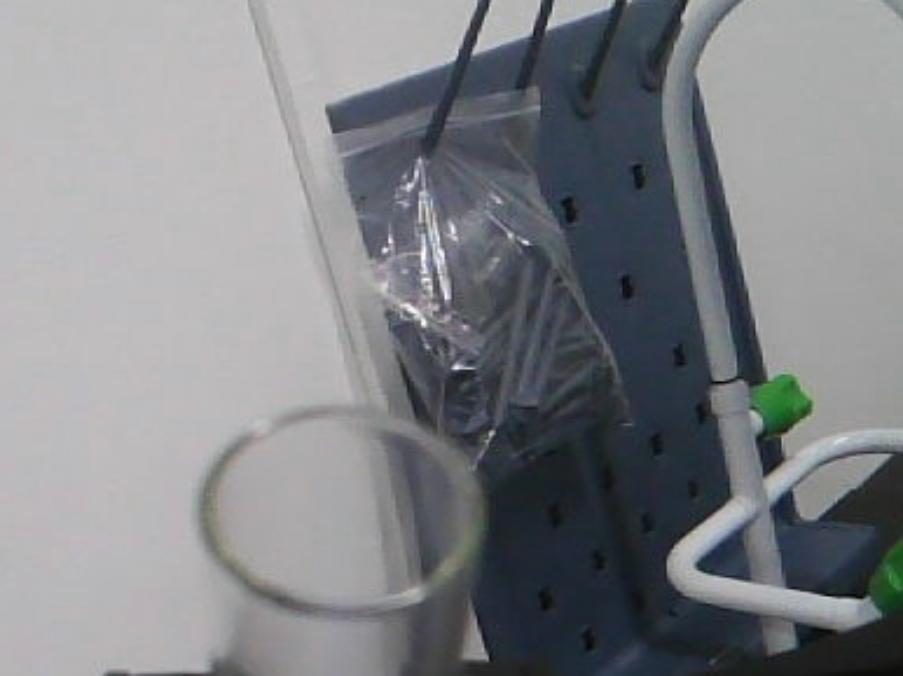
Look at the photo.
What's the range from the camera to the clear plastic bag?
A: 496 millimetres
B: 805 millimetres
B
